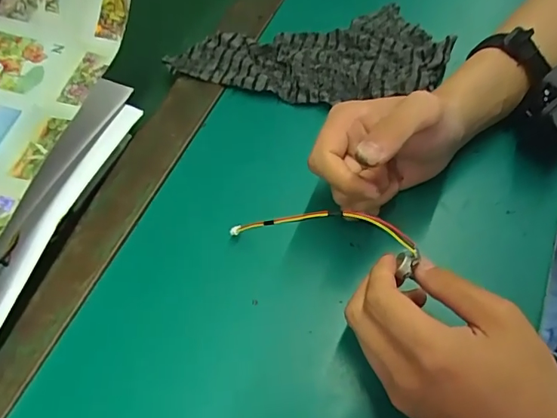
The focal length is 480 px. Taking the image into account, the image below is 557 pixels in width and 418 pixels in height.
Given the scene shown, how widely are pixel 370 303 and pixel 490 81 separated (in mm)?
207

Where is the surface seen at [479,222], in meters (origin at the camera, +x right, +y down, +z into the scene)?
(0.155, 0.010, 0.362)

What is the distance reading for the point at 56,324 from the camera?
1.105 ft

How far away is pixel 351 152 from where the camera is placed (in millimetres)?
321

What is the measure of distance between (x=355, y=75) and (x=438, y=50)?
75 millimetres

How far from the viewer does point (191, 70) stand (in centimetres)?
45.5

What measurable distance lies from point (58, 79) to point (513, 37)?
34.6 centimetres

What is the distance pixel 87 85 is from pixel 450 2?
2.216ft

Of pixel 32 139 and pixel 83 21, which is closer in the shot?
pixel 32 139

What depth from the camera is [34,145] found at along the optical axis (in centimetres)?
33.4

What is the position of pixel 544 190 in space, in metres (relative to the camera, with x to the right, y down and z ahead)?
(0.208, -0.014, 0.367)

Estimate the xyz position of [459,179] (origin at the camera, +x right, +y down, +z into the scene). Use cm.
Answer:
(14.5, -2.3, 37.9)

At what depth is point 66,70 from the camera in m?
0.38

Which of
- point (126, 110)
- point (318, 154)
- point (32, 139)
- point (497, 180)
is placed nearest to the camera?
point (318, 154)

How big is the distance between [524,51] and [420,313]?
0.23 metres

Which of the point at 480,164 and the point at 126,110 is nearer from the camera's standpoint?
the point at 480,164

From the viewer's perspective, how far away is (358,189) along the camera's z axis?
0.30 meters

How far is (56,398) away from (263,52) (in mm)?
334

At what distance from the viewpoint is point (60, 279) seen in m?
0.36

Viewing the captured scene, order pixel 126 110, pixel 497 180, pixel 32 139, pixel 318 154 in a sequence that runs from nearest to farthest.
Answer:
1. pixel 318 154
2. pixel 32 139
3. pixel 497 180
4. pixel 126 110

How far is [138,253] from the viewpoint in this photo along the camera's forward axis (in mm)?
360

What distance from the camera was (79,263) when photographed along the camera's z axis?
36.3 cm

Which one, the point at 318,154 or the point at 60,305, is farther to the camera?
the point at 60,305
